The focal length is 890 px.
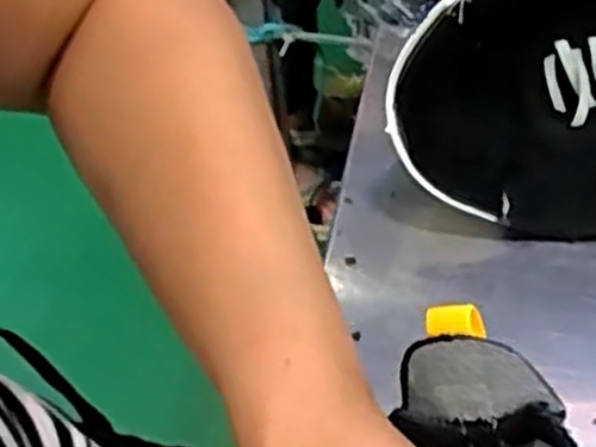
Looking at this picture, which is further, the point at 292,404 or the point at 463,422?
the point at 463,422

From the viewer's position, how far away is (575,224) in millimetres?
422

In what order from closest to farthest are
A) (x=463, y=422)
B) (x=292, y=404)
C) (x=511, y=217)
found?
(x=292, y=404), (x=463, y=422), (x=511, y=217)

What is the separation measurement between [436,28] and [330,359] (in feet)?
0.651

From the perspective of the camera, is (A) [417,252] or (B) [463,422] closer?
(B) [463,422]

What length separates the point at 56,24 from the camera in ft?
1.002

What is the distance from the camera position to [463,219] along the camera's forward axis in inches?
16.97

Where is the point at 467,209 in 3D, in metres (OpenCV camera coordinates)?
(0.080, -0.007, 0.415)

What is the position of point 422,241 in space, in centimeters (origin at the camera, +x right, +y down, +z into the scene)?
(6.1, 0.9, 43.4)

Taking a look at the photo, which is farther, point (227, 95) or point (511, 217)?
point (511, 217)

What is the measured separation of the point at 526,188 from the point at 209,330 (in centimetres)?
21.6

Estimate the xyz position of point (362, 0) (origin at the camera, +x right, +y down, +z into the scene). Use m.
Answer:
(0.045, -0.157, 0.614)

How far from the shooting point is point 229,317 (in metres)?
0.256

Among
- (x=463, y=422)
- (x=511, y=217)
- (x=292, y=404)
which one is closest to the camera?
(x=292, y=404)

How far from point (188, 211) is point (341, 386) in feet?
0.234

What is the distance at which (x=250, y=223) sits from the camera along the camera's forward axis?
270 mm

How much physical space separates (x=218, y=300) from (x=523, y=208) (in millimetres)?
210

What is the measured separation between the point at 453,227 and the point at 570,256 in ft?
0.189

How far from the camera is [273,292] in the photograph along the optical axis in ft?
0.844

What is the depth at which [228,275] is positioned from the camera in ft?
0.858

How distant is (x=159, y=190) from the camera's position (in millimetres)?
281

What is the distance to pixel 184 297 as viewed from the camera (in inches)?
10.94

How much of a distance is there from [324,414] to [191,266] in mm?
64
